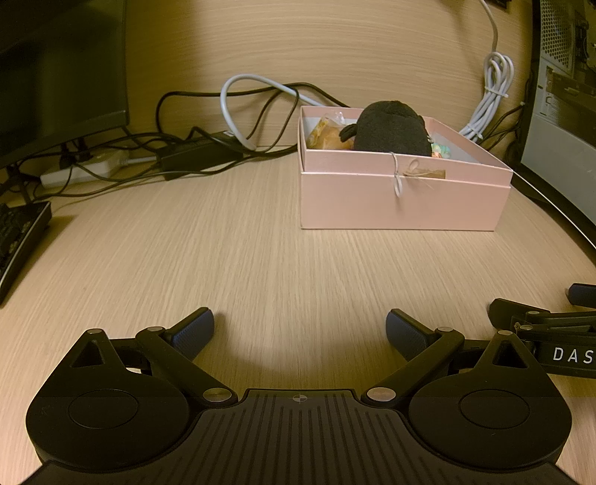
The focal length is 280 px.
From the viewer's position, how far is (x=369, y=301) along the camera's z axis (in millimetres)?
178

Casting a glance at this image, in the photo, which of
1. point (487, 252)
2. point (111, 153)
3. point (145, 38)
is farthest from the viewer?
point (111, 153)

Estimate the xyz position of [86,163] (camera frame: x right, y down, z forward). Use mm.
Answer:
(-334, -128, 335)

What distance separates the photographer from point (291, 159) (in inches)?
14.28

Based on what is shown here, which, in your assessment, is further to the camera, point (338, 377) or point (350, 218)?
point (350, 218)

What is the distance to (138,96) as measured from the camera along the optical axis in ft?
1.11

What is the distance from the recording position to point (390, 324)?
0.462ft

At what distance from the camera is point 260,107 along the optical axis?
37.0 cm

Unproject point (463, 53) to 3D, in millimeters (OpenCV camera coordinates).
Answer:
(254, -297, 304)

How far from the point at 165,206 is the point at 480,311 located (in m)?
0.30

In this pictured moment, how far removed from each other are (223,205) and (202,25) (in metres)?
0.27

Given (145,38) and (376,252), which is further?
(145,38)

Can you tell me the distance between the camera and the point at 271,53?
0.32m

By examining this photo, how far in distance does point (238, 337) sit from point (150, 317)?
0.210 ft

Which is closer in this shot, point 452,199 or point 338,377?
point 338,377

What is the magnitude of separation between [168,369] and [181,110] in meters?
0.40

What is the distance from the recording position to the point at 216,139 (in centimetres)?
33.2

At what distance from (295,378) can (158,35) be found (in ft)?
1.48

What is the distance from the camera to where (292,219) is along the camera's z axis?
25.2 cm

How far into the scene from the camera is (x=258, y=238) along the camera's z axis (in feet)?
0.76

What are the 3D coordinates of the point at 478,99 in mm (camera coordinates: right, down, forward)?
(294, -240, 347)

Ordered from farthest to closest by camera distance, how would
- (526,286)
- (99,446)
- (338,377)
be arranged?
(526,286) → (338,377) → (99,446)

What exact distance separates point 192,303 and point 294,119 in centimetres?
30.9
